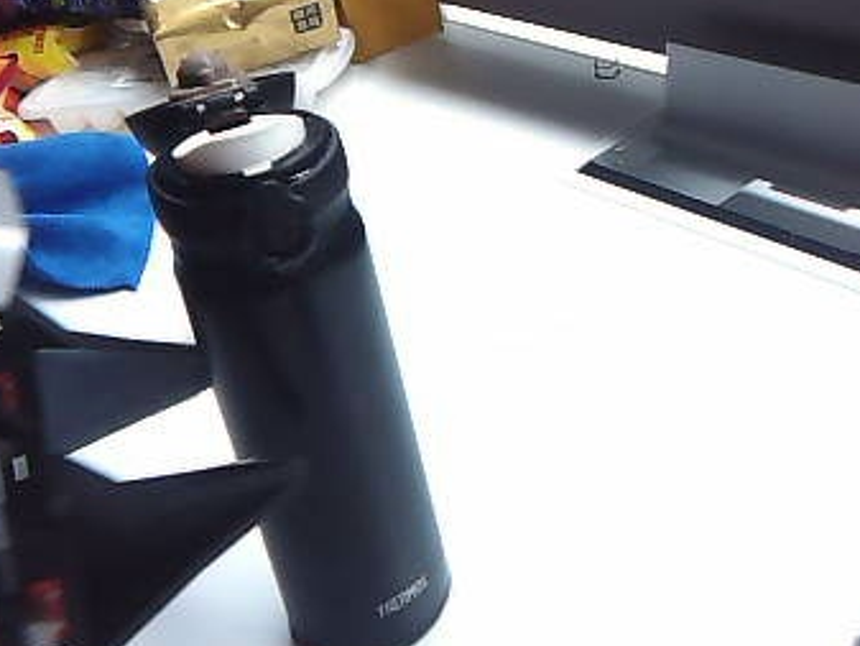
Operator: Facing the lens head-on, would the pale spout near (225, 149) be off to your left or right?
A. left B. right
Robot: B
Operator: Treating the picture as a map oriented with north at the top, which is further south: the thermos near (310, 420) or the pale spout near (225, 149)?
A. the thermos B. the pale spout
Robot: A
Operator: Hand placement for shoving the pale spout near (225, 149) away from the gripper: right or left side of it, from the camera's view?
A. right B. left
Robot: A
